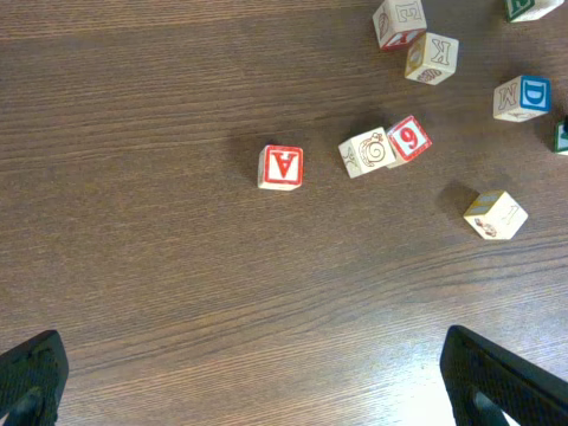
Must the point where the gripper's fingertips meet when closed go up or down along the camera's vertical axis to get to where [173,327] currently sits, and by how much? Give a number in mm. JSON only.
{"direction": "down", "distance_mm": 57}

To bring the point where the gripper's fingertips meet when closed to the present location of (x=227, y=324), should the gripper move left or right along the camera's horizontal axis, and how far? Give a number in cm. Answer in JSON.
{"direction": "left", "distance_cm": 3.8}

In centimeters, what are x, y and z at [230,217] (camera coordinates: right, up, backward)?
(-4.5, -0.3, -31.4)

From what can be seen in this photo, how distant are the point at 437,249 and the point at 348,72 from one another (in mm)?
176

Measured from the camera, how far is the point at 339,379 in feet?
1.070

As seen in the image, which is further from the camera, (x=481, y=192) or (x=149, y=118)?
(x=481, y=192)

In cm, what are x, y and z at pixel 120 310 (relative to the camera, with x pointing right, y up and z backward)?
(-12.8, -7.6, -29.1)

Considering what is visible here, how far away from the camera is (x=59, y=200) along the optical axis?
0.937 feet

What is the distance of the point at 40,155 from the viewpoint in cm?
28.5

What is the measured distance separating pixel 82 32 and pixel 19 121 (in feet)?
0.286

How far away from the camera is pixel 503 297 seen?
36.6cm

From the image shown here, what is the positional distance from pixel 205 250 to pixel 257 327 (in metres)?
0.076

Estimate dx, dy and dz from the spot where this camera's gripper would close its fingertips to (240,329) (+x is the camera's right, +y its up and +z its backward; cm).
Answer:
(-2.8, -6.1, -21.6)

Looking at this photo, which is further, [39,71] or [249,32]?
[249,32]

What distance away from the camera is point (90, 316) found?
28.5 cm

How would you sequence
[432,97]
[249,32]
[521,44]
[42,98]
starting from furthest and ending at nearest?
[521,44] > [432,97] > [249,32] > [42,98]

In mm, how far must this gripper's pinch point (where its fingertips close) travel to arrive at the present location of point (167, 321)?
226

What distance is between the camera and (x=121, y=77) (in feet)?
0.991

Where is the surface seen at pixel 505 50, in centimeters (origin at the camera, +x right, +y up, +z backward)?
(21.3, 15.7, -38.4)

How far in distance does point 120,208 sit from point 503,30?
39.4cm

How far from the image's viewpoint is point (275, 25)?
33.4cm

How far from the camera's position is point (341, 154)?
13.36 inches

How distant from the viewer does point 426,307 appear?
0.348 meters

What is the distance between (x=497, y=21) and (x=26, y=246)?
0.467 metres

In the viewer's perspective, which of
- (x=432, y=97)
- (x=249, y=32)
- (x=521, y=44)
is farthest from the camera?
(x=521, y=44)

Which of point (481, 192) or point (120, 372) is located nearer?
point (120, 372)
